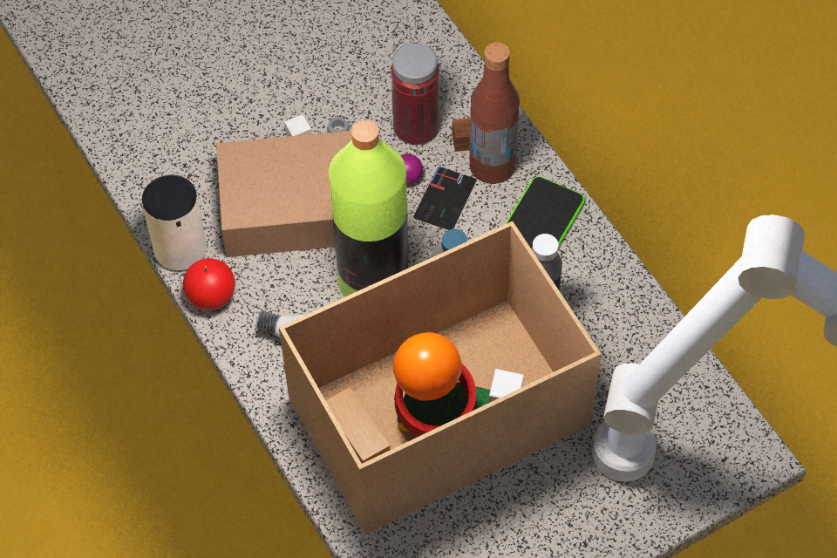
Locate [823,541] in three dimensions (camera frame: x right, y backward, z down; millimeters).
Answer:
(628, -2963, 407)

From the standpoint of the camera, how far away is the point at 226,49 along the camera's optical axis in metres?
2.564

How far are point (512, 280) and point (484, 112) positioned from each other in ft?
0.685

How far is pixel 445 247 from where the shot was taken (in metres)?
2.234

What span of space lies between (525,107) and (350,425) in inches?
51.32

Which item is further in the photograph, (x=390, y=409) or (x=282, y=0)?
(x=282, y=0)

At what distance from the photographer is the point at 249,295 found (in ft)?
7.743

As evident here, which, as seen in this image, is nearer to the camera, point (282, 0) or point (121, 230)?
point (282, 0)

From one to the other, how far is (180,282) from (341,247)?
238 millimetres

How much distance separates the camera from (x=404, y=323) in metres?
2.265

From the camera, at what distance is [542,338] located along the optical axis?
7.472 feet

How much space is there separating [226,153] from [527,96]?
1129 millimetres

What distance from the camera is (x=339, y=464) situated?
2.148m

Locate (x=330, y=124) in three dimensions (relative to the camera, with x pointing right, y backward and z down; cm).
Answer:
(-11.4, -247.9, -20.1)

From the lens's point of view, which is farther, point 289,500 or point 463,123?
point 289,500

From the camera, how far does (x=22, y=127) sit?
133.79 inches

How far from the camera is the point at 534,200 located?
242.0 cm

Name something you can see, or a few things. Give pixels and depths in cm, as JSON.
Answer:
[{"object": "box", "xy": [277, 193], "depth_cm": 236.3}]
